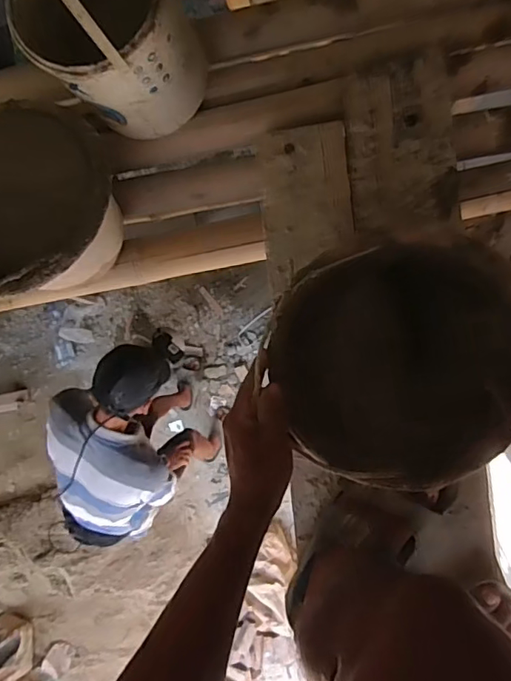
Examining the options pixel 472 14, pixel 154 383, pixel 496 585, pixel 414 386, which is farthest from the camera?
pixel 154 383

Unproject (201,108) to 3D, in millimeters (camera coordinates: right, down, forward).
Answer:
(-76, -332, 733)

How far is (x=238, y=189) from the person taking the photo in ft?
2.465

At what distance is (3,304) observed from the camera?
80.8cm

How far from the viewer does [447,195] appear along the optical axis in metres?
0.627

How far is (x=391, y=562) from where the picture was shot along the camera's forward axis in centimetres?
59.3

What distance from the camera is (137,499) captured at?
61.40 inches

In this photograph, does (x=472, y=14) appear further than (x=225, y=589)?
Yes

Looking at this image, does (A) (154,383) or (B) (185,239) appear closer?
(B) (185,239)

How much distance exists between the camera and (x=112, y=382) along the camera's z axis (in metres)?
1.432

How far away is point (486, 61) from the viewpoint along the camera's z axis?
67.7 cm

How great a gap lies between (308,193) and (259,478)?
14.68 inches

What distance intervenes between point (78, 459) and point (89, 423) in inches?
4.59

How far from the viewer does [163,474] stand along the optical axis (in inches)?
61.28

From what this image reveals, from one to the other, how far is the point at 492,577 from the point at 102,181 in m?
0.660

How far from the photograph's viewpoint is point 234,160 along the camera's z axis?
73.1cm

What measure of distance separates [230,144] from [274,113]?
7.8 cm

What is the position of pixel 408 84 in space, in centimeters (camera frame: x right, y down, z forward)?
(19.3, -32.4, 63.8)

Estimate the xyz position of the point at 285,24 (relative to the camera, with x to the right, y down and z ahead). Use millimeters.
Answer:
(44, -455, 730)

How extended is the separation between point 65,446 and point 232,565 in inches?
49.51

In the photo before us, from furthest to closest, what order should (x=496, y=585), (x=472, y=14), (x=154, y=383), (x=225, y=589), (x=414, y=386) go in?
(x=154, y=383), (x=472, y=14), (x=496, y=585), (x=414, y=386), (x=225, y=589)

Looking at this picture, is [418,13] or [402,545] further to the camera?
[418,13]

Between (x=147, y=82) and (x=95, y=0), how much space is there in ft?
0.605
